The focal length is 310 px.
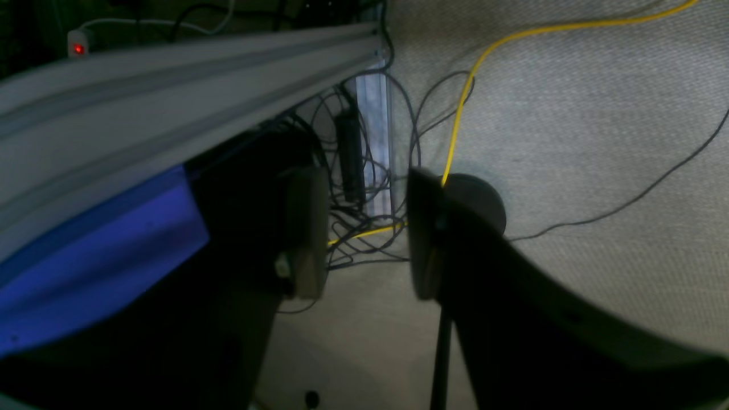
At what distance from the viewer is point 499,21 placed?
0.417 meters

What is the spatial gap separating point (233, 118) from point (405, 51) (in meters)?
0.357

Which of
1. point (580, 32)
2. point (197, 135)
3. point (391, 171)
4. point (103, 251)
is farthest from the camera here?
point (391, 171)

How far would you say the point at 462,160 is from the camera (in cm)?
52.7

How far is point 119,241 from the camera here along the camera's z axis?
0.130 meters

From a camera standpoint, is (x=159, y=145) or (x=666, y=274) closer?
(x=159, y=145)

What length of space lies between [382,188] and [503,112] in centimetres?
23.6

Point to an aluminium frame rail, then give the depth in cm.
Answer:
(170,69), 15.4 cm

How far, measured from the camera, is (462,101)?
0.482 m

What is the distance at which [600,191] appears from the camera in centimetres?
48.3

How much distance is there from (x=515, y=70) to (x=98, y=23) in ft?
2.395

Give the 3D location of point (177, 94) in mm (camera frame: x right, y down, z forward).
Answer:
(-96, -57, 159)

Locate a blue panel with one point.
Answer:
(97, 262)

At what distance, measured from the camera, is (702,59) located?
36.9 centimetres

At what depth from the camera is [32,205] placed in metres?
0.113

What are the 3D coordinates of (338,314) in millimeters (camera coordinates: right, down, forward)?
(-73, 290, 830)

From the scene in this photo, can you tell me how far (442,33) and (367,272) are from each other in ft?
1.628

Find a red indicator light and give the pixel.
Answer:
(78,49)

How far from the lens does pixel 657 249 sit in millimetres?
496

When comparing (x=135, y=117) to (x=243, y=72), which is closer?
(x=135, y=117)
